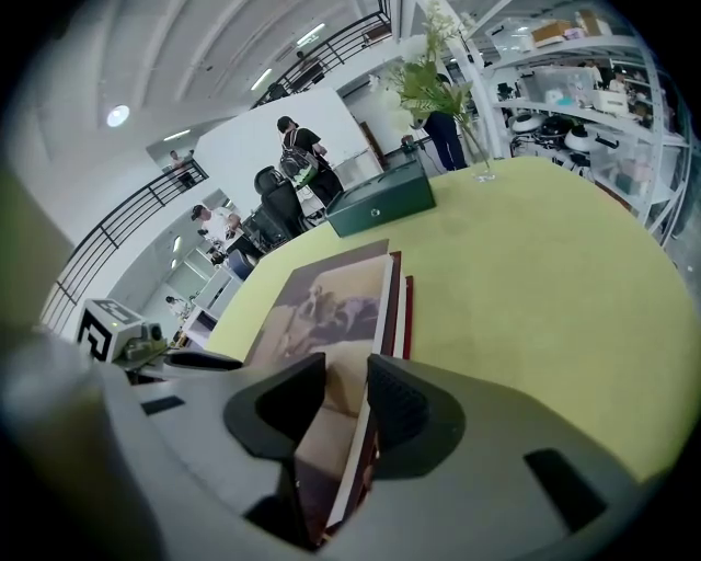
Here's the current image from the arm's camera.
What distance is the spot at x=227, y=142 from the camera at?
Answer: Roughly 2.73 metres.
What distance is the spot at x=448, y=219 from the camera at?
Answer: Roughly 0.26 metres.
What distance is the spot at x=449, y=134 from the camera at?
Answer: Roughly 1.23 metres.
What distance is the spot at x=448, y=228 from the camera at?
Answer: Roughly 0.24 metres.
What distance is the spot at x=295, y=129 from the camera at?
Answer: Roughly 1.47 metres.
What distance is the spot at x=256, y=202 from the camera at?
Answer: Roughly 3.85 metres.
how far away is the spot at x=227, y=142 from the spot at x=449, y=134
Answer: Roughly 4.48 metres.
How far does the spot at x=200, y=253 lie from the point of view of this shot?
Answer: Roughly 6.78 metres.
